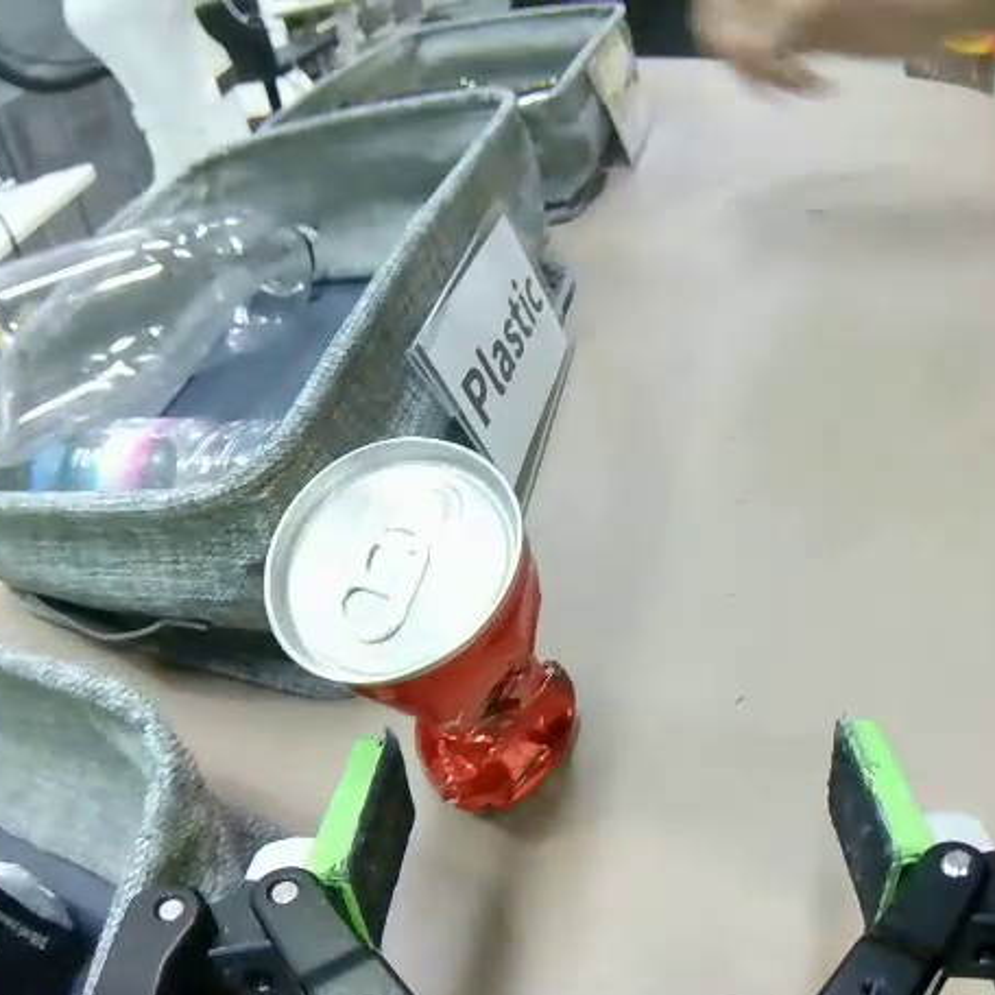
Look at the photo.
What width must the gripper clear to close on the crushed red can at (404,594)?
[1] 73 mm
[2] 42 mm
2

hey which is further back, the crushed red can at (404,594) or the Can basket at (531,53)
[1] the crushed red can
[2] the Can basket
2

